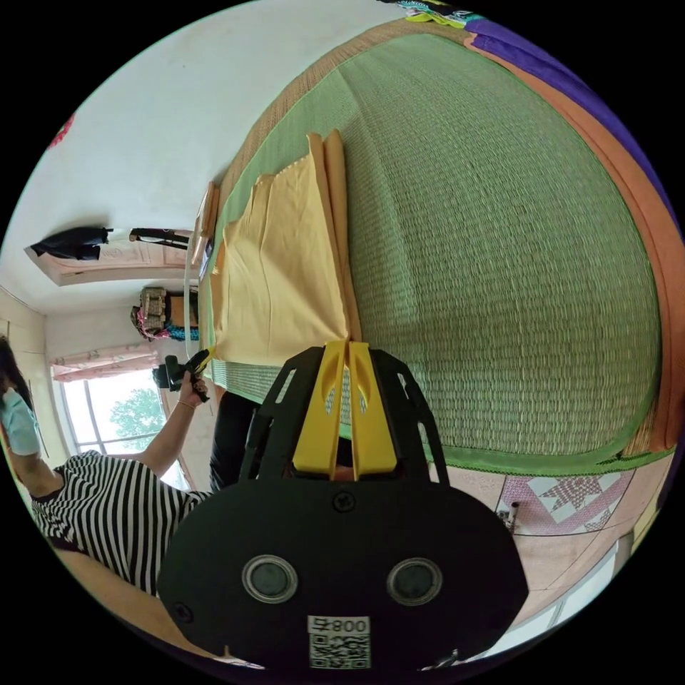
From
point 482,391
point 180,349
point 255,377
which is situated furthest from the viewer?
point 180,349

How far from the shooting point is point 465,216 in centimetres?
13.0

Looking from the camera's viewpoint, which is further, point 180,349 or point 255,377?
point 180,349

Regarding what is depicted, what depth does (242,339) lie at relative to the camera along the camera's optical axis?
433 mm

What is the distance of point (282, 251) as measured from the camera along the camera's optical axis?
0.949 ft

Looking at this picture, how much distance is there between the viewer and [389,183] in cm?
17.1

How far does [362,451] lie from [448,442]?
13.2 centimetres

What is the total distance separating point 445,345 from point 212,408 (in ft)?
13.651

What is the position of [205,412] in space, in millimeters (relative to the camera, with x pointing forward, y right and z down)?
(3095, -2623, 1222)

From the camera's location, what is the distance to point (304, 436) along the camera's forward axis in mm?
67

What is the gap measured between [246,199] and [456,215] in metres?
0.638

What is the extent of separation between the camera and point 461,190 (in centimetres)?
12.7

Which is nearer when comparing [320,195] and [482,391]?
[482,391]

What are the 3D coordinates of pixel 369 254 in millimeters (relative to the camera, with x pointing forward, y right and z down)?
(203, 27, -101)

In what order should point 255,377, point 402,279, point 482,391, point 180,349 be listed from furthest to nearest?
1. point 180,349
2. point 255,377
3. point 402,279
4. point 482,391

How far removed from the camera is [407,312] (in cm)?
17.6

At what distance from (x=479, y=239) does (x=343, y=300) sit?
0.143 meters

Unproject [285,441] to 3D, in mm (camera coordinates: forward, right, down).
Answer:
(64, -21, 33)

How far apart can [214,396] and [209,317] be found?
306.7 cm

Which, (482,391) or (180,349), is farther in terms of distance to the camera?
(180,349)

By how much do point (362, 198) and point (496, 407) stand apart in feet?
0.844

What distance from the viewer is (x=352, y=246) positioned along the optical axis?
0.713ft

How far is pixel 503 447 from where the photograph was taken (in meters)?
0.119
